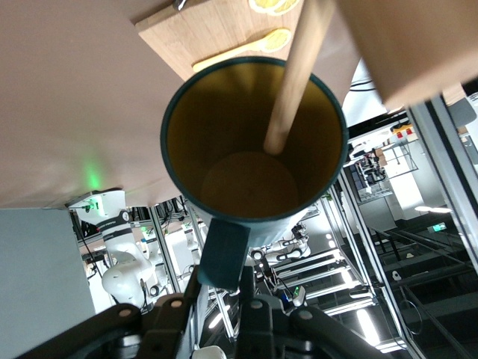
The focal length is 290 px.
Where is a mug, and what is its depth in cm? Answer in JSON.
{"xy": [249, 194], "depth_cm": 18.6}
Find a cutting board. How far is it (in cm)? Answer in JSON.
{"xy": [187, 37], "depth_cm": 43.3}
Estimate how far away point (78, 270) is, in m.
1.870
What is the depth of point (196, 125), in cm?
14.8
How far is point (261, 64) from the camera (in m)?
0.129
